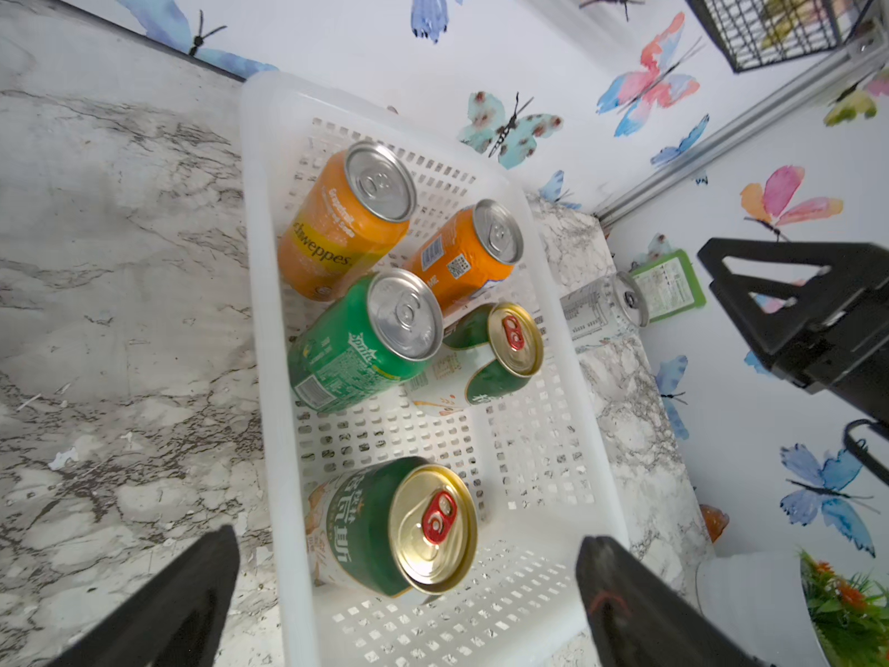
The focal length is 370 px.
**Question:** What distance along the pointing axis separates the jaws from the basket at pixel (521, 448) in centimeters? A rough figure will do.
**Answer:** 20 cm.

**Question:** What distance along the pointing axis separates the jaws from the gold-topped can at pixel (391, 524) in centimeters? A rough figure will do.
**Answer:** 5 cm.

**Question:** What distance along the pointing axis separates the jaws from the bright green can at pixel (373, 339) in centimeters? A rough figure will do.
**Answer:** 11 cm.

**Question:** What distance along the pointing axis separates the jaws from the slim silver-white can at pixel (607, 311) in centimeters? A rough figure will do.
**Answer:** 24 cm.

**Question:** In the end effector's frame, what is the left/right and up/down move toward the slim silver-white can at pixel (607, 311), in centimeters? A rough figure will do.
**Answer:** 18 cm right / 4 cm down.

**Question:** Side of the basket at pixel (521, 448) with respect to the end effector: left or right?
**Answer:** Right.

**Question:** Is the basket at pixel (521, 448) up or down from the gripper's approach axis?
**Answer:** Down.

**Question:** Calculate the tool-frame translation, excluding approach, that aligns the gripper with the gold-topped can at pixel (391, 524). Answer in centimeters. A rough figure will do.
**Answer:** 1 cm left / 5 cm down.

